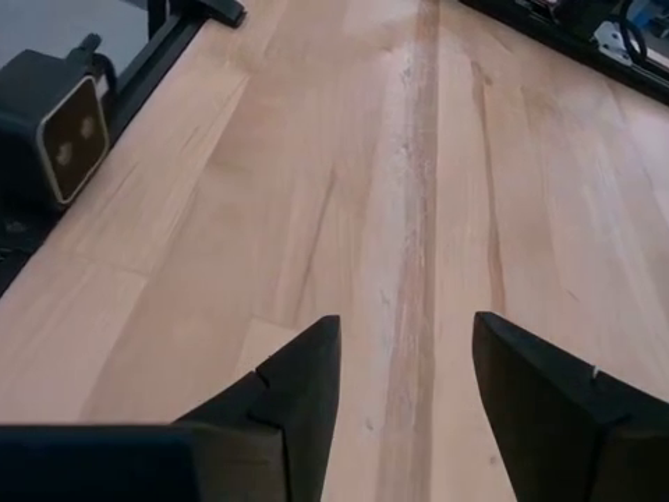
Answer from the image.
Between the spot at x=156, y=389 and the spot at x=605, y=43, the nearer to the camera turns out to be the spot at x=156, y=389.
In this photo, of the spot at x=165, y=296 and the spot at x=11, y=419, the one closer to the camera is the spot at x=11, y=419.
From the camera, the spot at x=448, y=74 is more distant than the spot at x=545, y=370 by 34 cm.
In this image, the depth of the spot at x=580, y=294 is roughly 29 cm.
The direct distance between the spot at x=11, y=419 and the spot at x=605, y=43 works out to 67 cm.
